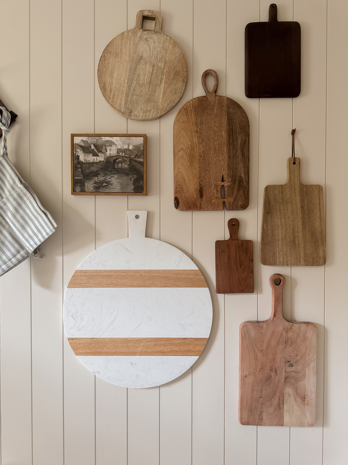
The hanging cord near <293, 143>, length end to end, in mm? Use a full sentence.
At its longest, the hanging cord near <293, 143> measures roughly 84 mm.

